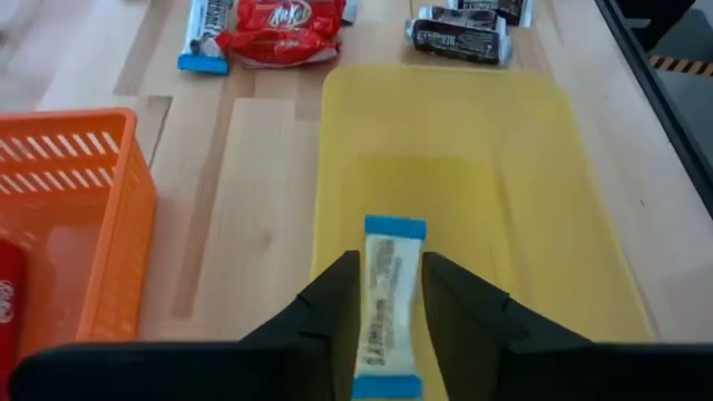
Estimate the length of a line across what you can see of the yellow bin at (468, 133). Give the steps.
Physical span ≈ 14.9 cm
Opposite edges: (317, 189), (603, 209)
Apparent span = sqrt((603 - 317)^2 + (209 - 189)^2) = 287 px
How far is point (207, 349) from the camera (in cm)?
3.5
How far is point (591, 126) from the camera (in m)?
0.267
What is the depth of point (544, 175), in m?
0.202
